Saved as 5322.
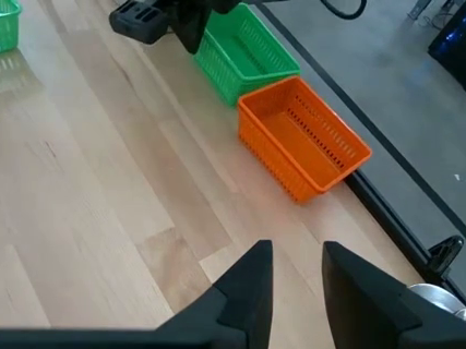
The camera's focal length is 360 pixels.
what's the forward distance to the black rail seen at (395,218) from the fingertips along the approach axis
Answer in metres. 0.343 metres.
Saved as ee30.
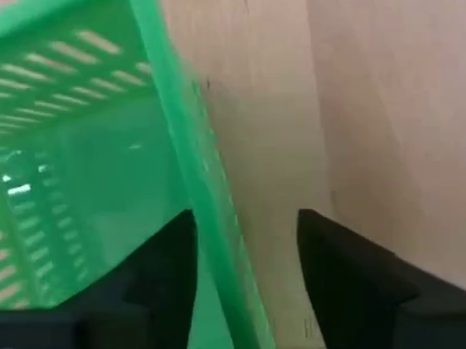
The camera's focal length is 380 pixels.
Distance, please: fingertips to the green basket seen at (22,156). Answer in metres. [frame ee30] 0.092 metres.
